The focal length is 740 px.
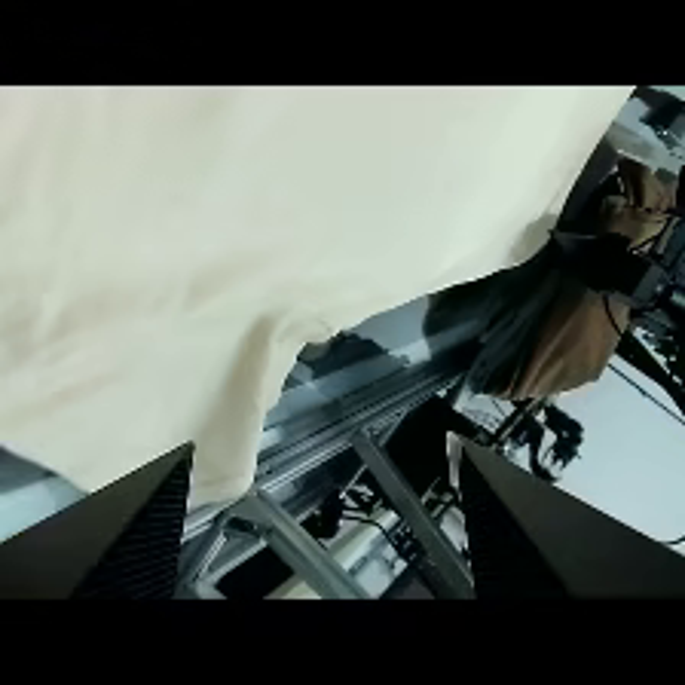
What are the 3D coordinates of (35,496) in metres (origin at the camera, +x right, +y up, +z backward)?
(-0.135, -0.068, -0.348)

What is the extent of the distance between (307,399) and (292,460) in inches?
2.73

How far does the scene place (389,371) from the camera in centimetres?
71.1

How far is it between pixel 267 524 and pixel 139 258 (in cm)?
29.9

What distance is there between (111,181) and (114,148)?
0.013 meters

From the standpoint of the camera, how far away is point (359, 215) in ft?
1.334

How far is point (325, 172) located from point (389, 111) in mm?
46

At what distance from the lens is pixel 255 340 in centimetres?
40.5

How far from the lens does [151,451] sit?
404mm

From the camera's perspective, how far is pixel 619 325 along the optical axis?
0.918m

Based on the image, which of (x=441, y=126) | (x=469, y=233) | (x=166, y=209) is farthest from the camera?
(x=469, y=233)

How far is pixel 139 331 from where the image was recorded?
323 millimetres

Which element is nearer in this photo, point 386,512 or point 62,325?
point 62,325

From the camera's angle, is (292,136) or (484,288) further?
(484,288)

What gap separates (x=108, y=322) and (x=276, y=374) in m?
0.150

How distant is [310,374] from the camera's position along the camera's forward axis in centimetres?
54.9

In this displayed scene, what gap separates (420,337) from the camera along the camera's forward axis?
0.721 meters

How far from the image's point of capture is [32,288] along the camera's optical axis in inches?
10.24

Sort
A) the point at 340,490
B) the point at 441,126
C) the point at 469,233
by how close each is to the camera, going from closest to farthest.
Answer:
1. the point at 441,126
2. the point at 469,233
3. the point at 340,490

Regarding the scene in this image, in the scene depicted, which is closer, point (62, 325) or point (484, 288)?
point (62, 325)

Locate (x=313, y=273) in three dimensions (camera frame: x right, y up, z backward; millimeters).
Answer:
(-3, 45, -412)

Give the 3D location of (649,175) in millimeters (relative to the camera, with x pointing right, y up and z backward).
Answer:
(383, 207, -851)

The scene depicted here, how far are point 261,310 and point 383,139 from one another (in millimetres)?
109
